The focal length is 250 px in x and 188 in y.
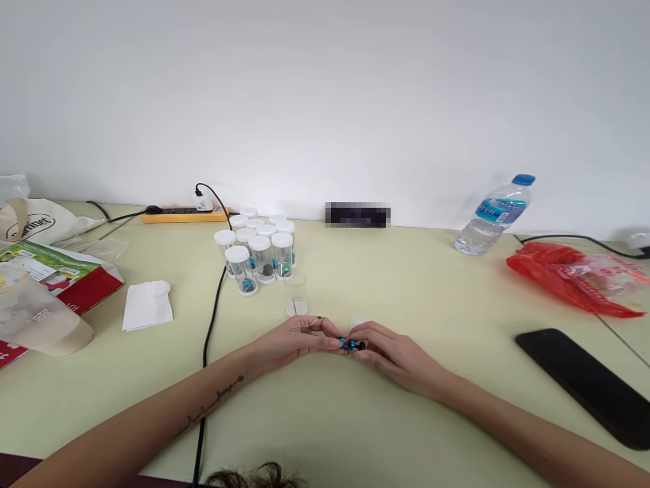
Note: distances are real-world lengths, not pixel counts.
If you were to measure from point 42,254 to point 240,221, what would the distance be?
0.333 metres

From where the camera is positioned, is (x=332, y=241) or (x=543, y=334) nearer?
(x=543, y=334)

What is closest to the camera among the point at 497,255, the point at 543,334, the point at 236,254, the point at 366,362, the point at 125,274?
the point at 366,362

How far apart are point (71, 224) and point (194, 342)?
50.3 centimetres

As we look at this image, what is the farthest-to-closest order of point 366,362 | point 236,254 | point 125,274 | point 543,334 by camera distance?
point 125,274 > point 543,334 > point 236,254 > point 366,362

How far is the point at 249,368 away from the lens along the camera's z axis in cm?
30.9

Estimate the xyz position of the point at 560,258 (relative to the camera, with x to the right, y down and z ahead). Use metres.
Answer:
(0.471, 0.039, 0.540)

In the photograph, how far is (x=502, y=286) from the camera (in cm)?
51.2

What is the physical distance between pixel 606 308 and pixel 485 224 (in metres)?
0.257

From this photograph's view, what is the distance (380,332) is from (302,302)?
0.144 m

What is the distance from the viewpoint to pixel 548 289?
0.481 m

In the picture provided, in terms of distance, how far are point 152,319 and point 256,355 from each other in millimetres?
199

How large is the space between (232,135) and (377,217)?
1.939 ft

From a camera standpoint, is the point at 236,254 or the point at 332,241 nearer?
the point at 236,254

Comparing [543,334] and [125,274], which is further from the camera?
[125,274]

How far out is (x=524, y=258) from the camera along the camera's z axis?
50.0cm

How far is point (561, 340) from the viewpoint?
0.410 metres

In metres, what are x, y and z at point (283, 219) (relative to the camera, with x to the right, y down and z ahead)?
(-0.078, -0.060, 0.454)

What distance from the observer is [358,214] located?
25.79 inches

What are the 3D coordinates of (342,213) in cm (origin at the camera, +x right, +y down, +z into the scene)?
(4.4, -10.7, 67.3)

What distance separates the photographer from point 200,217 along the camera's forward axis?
2.084 feet

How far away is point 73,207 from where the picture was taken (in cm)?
66.5

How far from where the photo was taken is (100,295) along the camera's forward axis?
16.43 inches
